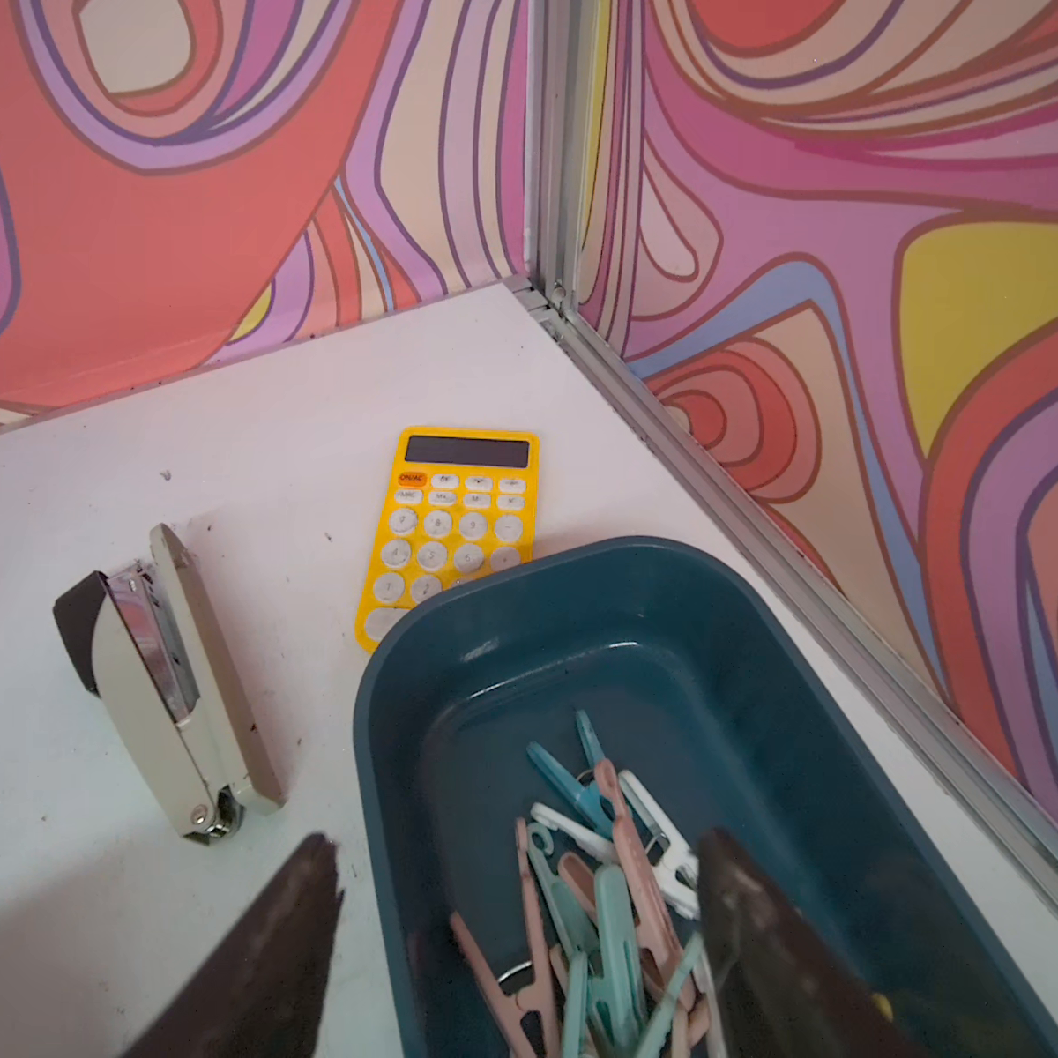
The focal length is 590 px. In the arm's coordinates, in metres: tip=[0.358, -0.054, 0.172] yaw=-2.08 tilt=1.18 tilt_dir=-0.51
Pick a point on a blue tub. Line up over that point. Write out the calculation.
Blue tub: at (611, 623)
Where the gripper would land: (514, 983)
Offset right in the picture ≈ 0.046 m
Offset up in the picture ≈ 0.130 m
Picture right, in the arm's axes = (cos(yaw), sin(yaw)) = (cos(-2.08), sin(-2.08)) = (-0.487, -0.873)
Picture up, in the arm's axes = (-sin(yaw), cos(yaw)) = (0.873, -0.487)
Move = offset right × picture right + offset up × picture up = 0.046 × (-0.487, -0.873) + 0.130 × (0.873, -0.487) = (0.091, -0.103) m
Goal = tip + move = (0.358, -0.054) + (0.091, -0.103) = (0.449, -0.157) m
Length of the move = √(0.091² + (-0.103)²) = 0.137 m
Lined up before moving (within 0.02 m)? 0.137 ≥ 0.02, so no
